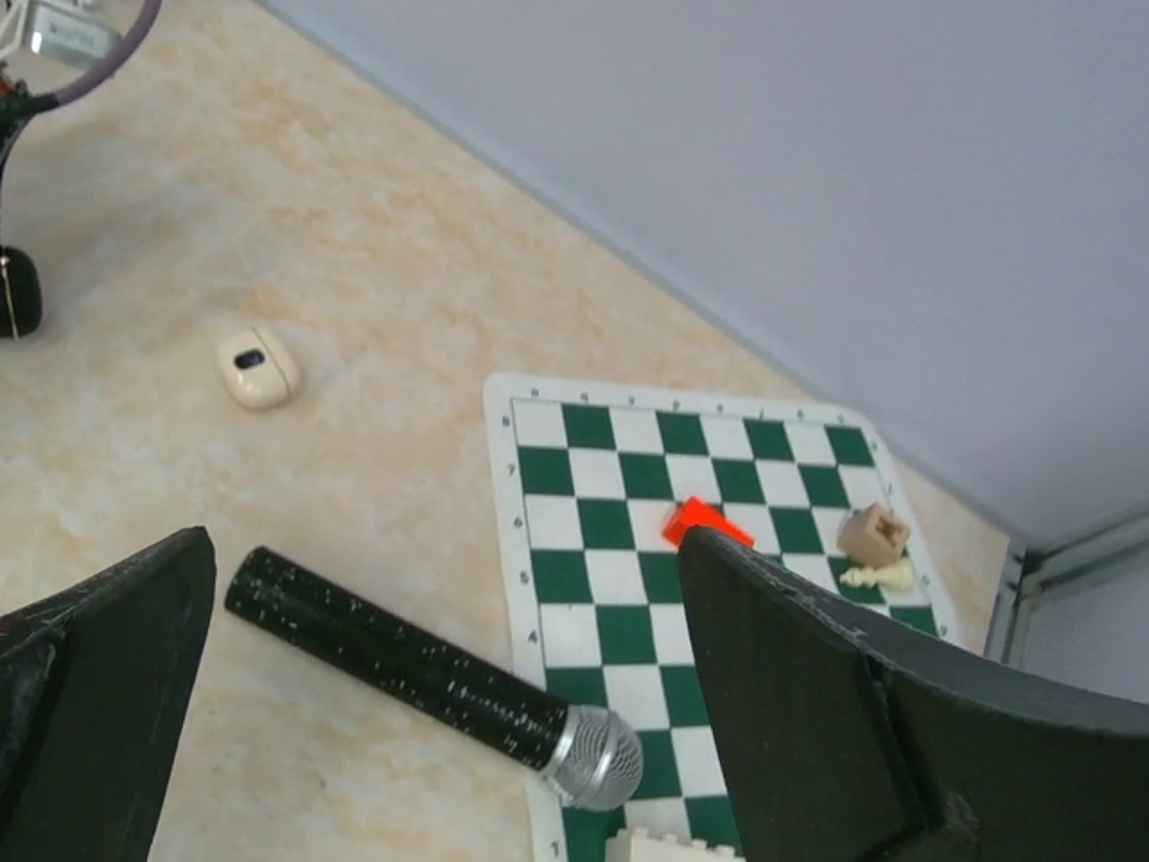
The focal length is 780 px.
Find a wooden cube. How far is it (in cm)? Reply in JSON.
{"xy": [877, 534], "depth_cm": 53.5}
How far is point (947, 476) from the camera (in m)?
0.631
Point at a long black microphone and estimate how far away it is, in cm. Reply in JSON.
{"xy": [570, 740], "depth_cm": 38.9}
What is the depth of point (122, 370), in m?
0.475
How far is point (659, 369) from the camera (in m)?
0.596
